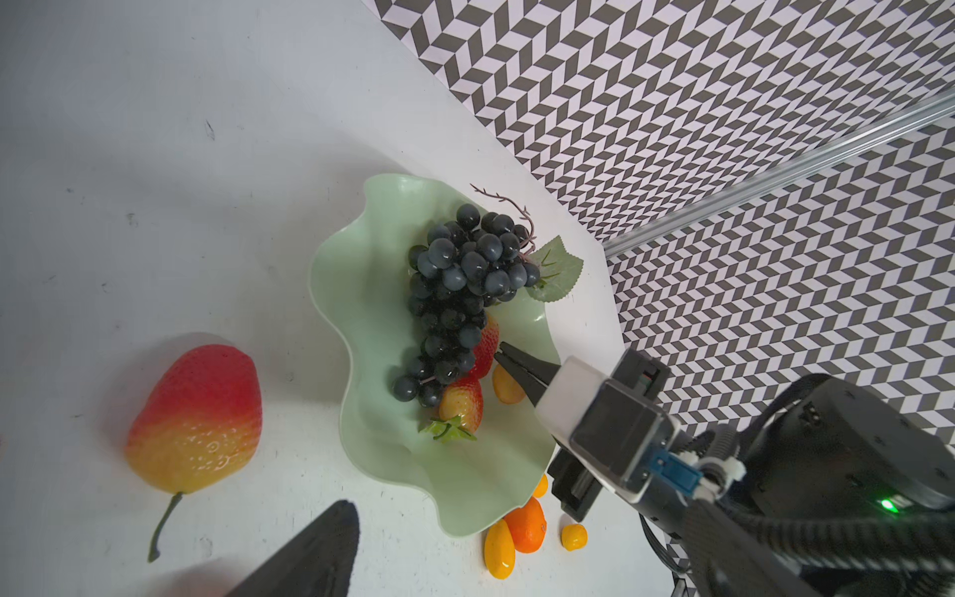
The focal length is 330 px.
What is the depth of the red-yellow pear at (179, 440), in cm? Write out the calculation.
Physical size ≈ 4.1 cm
Edges: (143, 406), (221, 480)
Size in pixels = √((221 - 143)² + (480 - 406)²) = 108 px
Depth = focal length × physical size / size in pixels = 330 × 4.1 / 108 = 12.5 cm
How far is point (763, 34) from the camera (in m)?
0.432
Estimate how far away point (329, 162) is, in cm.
23.9
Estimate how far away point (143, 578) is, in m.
0.127
